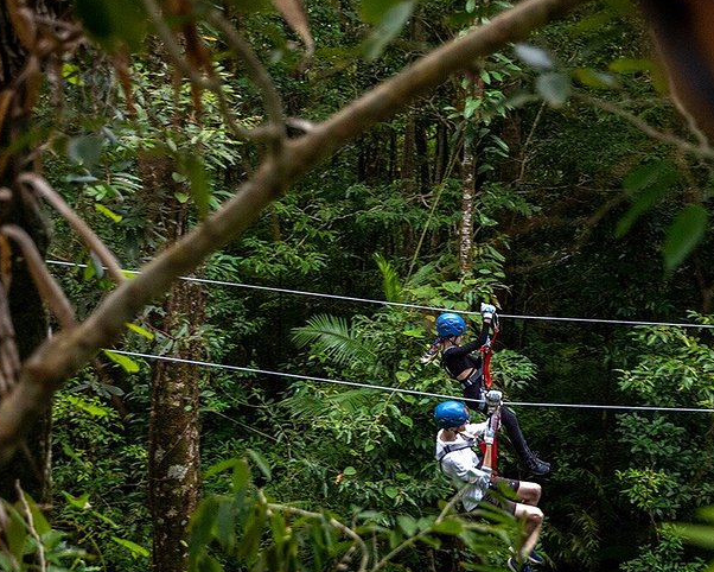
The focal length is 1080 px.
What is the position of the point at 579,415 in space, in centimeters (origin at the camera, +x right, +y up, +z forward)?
(216, -126, 1029)

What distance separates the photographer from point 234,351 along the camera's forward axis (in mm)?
10247

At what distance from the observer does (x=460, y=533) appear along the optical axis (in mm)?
1388

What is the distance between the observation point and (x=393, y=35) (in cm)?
90

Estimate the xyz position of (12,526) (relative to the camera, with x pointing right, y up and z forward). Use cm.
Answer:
(-44, -31, 139)

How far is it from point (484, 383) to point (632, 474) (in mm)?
2127

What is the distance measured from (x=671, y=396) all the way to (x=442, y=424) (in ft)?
7.44

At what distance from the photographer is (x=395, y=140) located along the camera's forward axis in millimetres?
11037

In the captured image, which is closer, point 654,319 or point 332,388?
point 332,388

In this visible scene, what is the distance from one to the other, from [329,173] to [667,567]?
194 inches

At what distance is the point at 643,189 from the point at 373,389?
21.2ft

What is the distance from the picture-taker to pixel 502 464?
993 centimetres

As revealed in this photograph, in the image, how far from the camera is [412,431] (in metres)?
7.78

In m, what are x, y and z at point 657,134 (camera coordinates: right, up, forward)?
(0.27, 0.14, 0.96)

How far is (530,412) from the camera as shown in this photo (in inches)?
403

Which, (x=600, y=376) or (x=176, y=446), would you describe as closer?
(x=176, y=446)

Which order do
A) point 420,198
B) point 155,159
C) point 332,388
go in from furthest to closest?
point 420,198
point 332,388
point 155,159

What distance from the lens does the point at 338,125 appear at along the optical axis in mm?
795

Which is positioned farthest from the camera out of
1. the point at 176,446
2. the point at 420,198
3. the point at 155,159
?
the point at 420,198

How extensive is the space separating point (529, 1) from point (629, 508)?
9704 mm

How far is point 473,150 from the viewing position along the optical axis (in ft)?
27.3

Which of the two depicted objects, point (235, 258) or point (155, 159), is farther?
point (235, 258)

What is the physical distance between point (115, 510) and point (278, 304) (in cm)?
295
